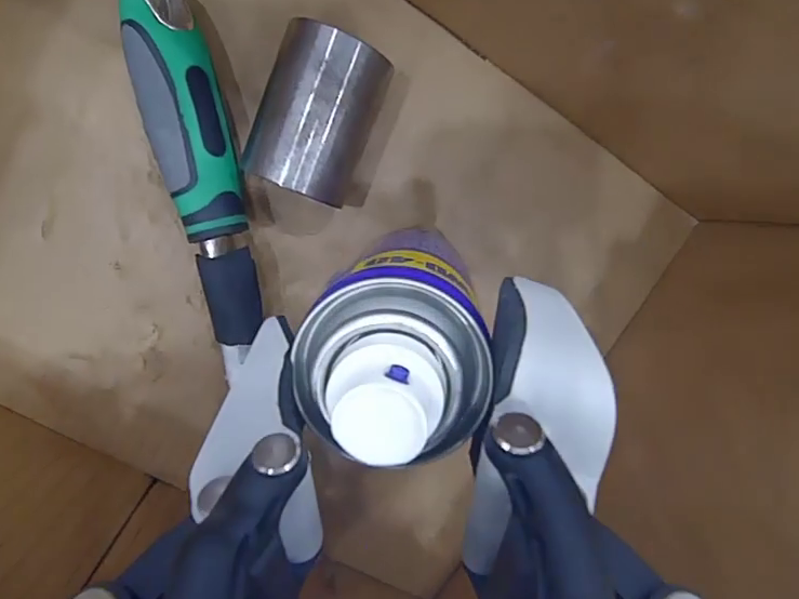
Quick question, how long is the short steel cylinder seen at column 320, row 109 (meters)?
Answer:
About 0.057 meters.
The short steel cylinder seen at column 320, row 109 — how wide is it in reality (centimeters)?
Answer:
Looks like 3.9 centimeters.
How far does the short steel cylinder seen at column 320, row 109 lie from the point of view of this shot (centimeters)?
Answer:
Estimated at 18.1 centimeters.
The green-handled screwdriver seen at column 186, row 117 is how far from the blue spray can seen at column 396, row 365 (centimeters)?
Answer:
About 13.4 centimeters apart.
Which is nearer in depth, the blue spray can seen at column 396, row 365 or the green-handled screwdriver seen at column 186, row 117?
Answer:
The blue spray can is nearer.
